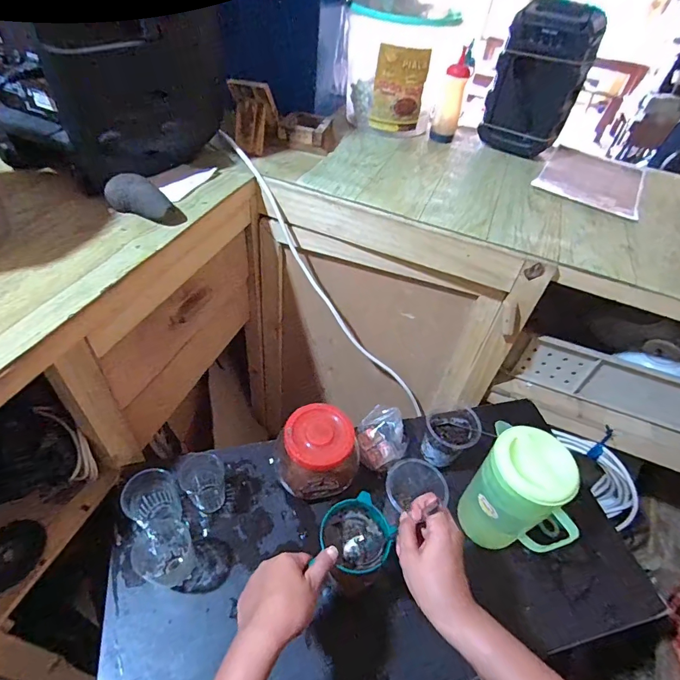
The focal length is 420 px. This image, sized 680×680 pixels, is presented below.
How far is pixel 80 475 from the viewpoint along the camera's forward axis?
637 mm

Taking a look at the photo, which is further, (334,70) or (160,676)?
(334,70)

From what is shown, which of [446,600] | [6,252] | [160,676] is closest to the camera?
[446,600]

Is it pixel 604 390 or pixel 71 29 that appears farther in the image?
pixel 604 390

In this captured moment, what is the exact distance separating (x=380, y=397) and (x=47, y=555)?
767mm

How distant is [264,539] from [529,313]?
0.603 m

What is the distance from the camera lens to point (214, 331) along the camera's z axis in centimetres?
91.8

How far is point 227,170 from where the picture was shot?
2.678 ft

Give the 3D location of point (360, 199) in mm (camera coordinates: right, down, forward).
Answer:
(39, -264, 786)

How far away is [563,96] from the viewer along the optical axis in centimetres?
91.8

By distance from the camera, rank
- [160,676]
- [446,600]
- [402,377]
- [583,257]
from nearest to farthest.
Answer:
[446,600]
[160,676]
[583,257]
[402,377]

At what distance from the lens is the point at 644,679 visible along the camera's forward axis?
81.0cm

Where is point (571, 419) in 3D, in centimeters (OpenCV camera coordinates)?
(50.6, 17.4, 91.1)

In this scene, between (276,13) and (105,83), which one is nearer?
(105,83)

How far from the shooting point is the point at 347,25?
0.968 meters

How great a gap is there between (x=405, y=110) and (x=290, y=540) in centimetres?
93.5

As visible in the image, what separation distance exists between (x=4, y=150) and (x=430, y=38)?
33.28 inches

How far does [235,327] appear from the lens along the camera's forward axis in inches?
40.33

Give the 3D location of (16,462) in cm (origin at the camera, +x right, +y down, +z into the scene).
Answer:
(-46.5, 17.6, 59.8)

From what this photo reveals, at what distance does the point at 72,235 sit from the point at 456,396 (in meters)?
0.808

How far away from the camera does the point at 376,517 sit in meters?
0.526

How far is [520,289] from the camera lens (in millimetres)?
750

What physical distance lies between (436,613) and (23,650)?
672mm
